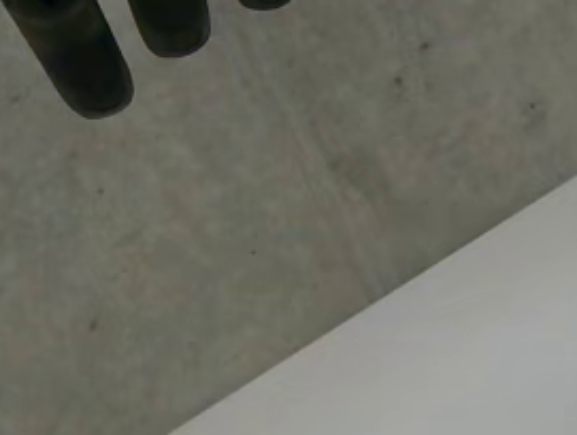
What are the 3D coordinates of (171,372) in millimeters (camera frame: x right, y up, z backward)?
(-88, -118, -651)

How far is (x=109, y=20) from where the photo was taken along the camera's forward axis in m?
0.642

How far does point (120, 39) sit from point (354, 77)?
0.594 feet

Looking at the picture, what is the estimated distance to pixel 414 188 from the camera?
0.714 meters

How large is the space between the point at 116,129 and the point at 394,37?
9.35 inches

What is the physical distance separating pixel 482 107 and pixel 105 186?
0.324 metres

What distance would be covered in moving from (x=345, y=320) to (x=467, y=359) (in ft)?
0.557

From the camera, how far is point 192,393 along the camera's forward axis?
25.80 inches

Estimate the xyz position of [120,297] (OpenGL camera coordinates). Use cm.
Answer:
(-12.1, -6.0, -64.0)

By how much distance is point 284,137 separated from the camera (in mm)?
679

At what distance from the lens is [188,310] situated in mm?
655

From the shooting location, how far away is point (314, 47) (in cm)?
68.6

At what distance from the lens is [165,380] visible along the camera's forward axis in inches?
25.58

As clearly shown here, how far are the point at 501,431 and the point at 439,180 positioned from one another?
0.312 metres

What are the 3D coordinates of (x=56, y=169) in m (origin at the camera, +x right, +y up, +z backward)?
(-0.159, 0.031, -0.628)

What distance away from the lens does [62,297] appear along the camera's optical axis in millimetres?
629

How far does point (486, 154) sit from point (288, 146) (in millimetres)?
182

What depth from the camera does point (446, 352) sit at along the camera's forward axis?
561mm
